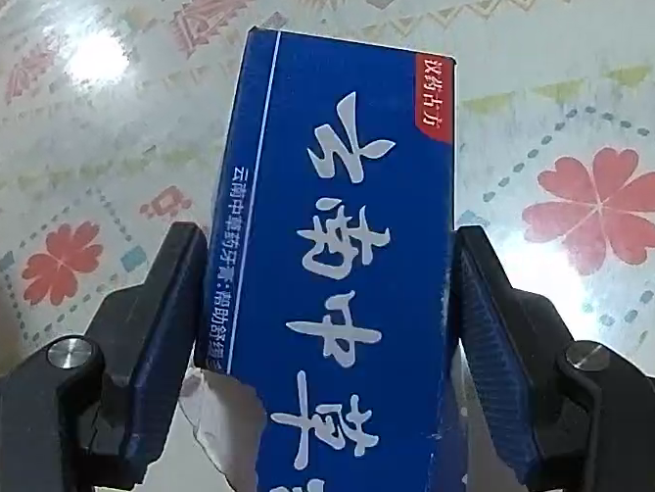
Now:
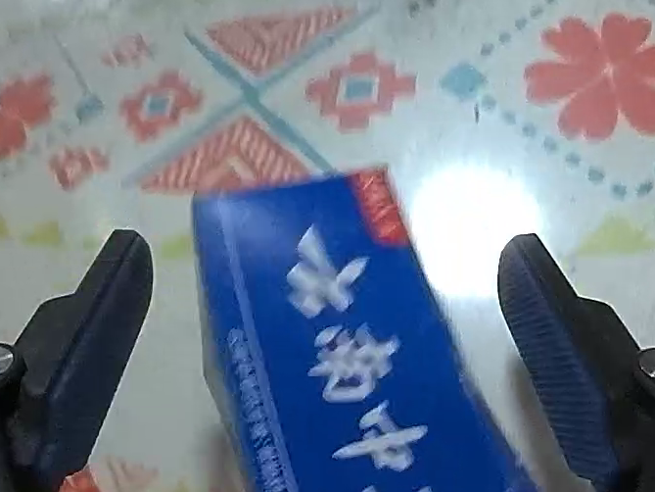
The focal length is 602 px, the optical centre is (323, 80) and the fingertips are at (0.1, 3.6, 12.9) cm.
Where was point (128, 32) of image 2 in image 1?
[165, 186]
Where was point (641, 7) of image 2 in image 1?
[630, 139]
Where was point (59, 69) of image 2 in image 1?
[102, 219]
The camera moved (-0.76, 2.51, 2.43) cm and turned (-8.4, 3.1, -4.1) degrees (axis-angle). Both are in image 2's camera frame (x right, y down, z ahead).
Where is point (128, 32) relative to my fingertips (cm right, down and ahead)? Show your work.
Same point in image 1: (165, 186)
Lens distortion: too large to triangulate
Depth by eye ~ 26.8 cm
Right of the camera ~ -9.0 cm
Down from the camera ~ -2.2 cm
From the fingertips = (right, down, depth) - fingertips = (-9.0, -2.2, 26.8) - (0.1, 3.6, 12.9) = (-9.1, -5.8, 13.9) cm
If I closed now, would that point be between the fingertips? no
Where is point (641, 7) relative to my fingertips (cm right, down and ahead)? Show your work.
Same point in image 1: (630, 139)
Lens distortion: too large to triangulate
Depth by eye ~ 18.9 cm
Right of the camera ~ 11.2 cm
Down from the camera ~ -2.6 cm
From the fingertips = (right, down, depth) - fingertips = (11.2, -2.6, 18.9) - (0.1, 3.6, 12.9) = (11.1, -6.2, 6.0) cm
If I closed now, would that point be between the fingertips? no
